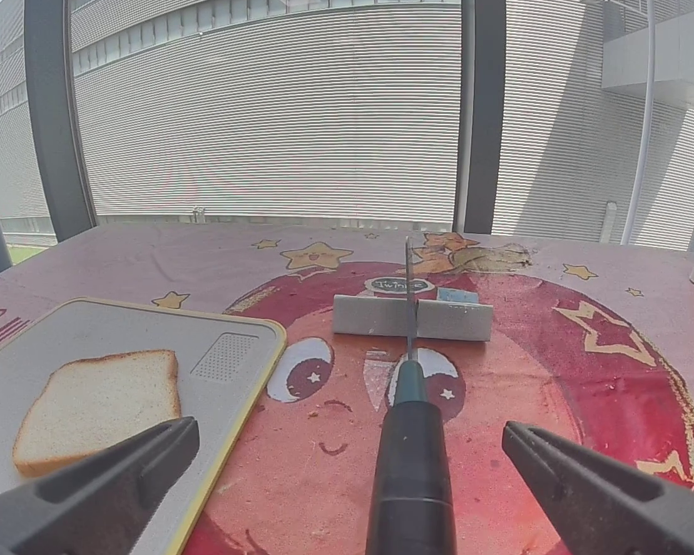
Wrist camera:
farther from camera: the small white stand at (455,321) than the surface at (290,97)? True or false?
=> false
farther from camera: the surface at (141,405) than the surface at (367,353)? True or false?
=> false
farther from camera: the surface at (504,494) than the surface at (440,266)? True or false?
=> false
farther from camera: the surface at (232,228) than the surface at (171,432)? True or false?
=> true
